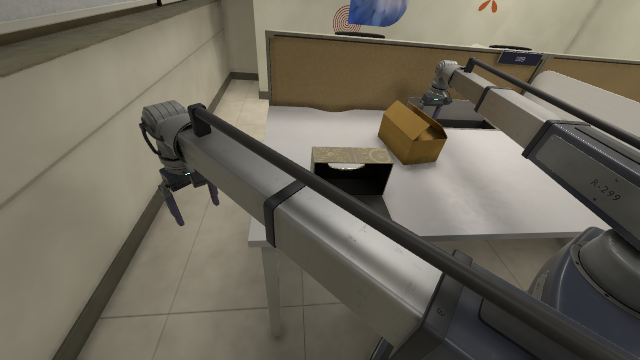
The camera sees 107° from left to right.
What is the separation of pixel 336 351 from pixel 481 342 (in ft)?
3.446

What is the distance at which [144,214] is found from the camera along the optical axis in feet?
4.421

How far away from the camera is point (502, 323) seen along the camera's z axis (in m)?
0.169

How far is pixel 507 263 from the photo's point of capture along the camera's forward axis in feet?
4.672

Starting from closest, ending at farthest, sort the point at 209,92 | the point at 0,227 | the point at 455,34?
1. the point at 0,227
2. the point at 209,92
3. the point at 455,34

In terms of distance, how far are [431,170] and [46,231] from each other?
1316mm

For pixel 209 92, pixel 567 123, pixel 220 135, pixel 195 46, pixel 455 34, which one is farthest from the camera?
pixel 455 34

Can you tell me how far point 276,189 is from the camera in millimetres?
280

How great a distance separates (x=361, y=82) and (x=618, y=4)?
3.512m

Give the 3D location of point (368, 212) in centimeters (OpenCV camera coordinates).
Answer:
(4.2, 2.8, 20.5)

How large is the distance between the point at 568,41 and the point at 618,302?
4.021 meters

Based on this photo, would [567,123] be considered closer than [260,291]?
Yes

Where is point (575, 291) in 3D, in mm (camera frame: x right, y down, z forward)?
(390, 170, 365)

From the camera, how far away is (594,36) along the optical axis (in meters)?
2.656

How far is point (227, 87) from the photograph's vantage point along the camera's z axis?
3.152 metres

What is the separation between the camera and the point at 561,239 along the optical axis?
62.65 inches

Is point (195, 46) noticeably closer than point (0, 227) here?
No

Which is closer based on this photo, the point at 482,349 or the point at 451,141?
the point at 482,349

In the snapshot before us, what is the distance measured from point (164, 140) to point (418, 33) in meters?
3.069

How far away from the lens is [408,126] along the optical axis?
0.763 meters

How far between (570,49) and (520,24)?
0.799 m

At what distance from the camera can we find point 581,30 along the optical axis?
2.775 meters

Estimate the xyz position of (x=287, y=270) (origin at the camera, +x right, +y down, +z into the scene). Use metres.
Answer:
(-0.173, 0.481, 1.270)
